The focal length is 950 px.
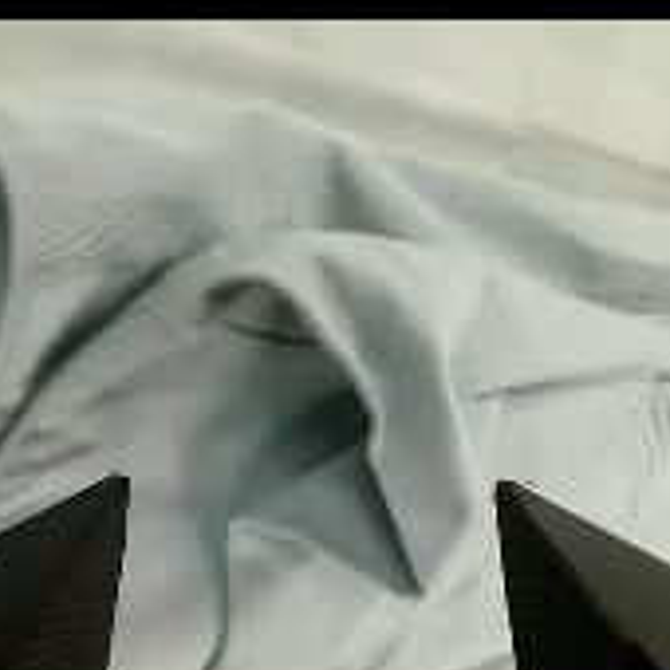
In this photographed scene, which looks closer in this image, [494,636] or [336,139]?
[336,139]

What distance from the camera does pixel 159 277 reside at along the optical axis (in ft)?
0.650

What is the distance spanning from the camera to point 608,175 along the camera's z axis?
292 mm

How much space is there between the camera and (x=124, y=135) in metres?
0.182

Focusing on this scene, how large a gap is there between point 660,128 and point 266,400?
164 mm

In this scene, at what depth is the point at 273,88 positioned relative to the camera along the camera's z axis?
0.661 ft

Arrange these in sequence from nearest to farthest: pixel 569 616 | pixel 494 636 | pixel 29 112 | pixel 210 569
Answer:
pixel 569 616 → pixel 29 112 → pixel 210 569 → pixel 494 636

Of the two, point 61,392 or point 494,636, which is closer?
point 61,392

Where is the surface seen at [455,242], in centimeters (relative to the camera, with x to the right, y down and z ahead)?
(3.2, -2.5, 25.2)

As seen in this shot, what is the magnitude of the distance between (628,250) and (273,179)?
0.500 feet

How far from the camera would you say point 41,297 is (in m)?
0.180

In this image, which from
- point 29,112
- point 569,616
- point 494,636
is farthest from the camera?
point 494,636

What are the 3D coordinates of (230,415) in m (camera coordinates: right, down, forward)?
(-0.024, 0.019, 0.221)

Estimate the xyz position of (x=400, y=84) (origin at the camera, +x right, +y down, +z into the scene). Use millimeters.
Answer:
(15, -59, 225)

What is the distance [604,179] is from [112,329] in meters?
0.168

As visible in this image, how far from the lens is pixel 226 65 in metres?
0.192

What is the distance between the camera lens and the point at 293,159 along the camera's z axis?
21.1cm

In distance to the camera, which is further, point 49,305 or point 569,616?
point 49,305

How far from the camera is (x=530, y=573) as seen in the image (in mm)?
108

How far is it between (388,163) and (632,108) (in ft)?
0.330

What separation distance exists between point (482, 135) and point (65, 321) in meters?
0.122

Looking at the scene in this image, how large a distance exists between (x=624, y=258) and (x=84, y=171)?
0.643ft

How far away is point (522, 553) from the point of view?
0.365 feet
